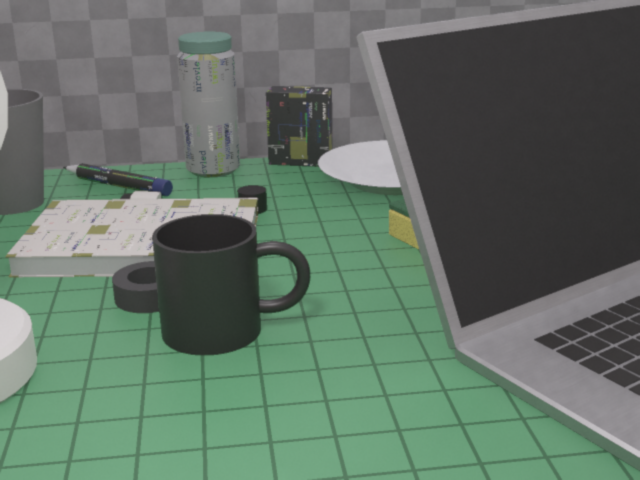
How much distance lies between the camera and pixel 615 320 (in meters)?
0.610

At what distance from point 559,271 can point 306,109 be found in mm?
407

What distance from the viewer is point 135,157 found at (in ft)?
4.308

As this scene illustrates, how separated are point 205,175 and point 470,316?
0.440m

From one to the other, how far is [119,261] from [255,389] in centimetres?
21.5

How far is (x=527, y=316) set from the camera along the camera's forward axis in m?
0.618

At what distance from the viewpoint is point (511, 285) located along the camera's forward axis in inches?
24.21

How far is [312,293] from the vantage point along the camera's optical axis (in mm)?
686

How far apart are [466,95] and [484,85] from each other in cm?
2.0

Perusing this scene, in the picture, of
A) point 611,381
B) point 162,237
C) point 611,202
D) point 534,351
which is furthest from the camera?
point 611,202

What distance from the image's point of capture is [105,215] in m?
0.798

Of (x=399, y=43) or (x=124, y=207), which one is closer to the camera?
(x=399, y=43)

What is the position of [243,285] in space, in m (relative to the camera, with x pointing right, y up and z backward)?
(-0.052, -0.031, -0.593)

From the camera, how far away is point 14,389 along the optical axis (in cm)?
55.2

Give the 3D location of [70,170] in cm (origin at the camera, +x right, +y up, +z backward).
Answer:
(-27.3, 7.6, -95.6)

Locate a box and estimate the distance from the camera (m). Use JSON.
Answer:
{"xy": [298, 125], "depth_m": 0.967}

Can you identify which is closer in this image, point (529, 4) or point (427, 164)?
point (427, 164)

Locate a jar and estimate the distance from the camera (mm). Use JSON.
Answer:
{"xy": [208, 103], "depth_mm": 916}

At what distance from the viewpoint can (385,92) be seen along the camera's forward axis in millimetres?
589
